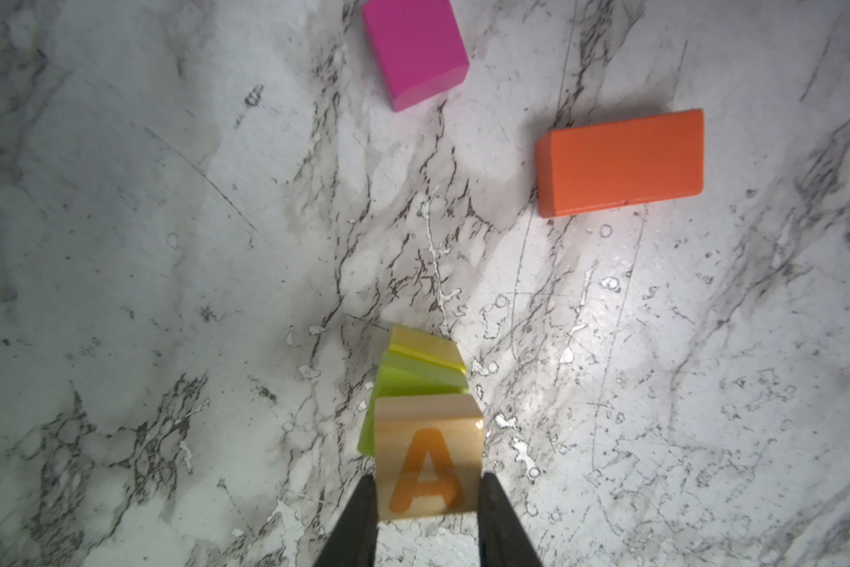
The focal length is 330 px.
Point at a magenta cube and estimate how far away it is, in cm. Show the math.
Position in the image: (410, 27)
Edges: (377, 58), (458, 30)
Span in the image = sqrt((458 - 377)^2 + (58 - 30)^2) = 86 px
Real span: about 3.0 cm
Depth = focal length * real span / span in the image = 330 * 3.0 / 86 = 11.5 cm
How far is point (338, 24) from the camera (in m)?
0.13
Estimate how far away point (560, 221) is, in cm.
14.4
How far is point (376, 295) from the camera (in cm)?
14.6
